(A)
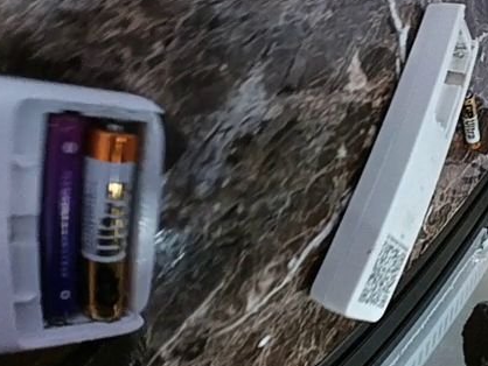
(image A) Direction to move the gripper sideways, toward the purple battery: left.
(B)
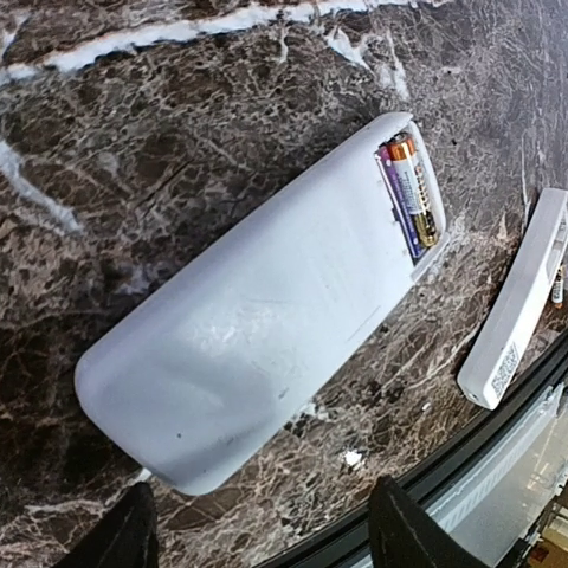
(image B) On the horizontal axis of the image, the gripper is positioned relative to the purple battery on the left.
